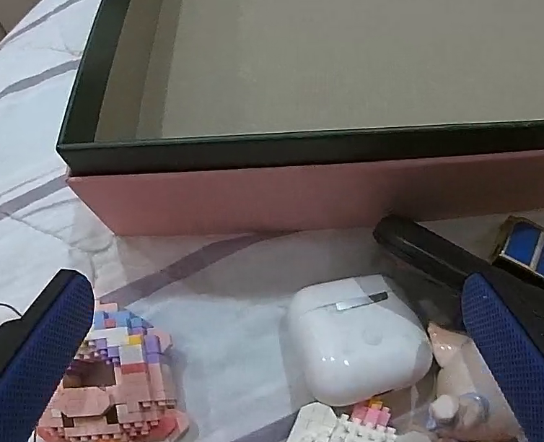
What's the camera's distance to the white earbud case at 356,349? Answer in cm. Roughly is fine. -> 13
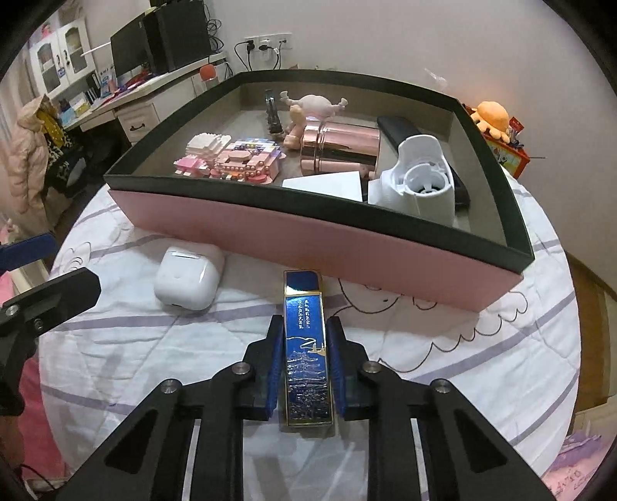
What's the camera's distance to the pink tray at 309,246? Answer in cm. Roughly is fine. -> 12
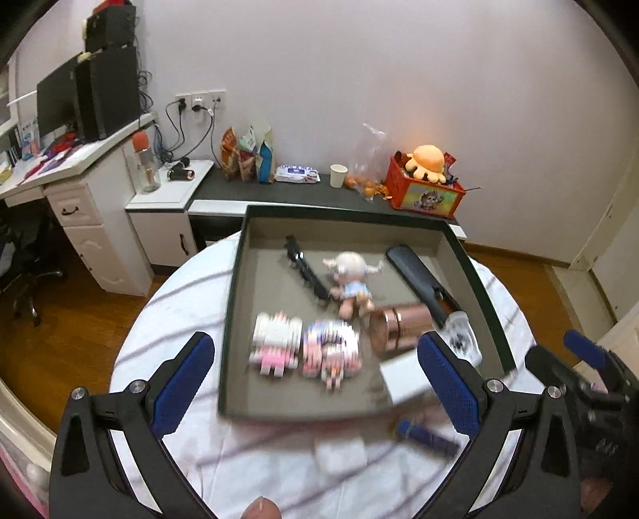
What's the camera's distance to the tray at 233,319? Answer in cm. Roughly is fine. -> 21
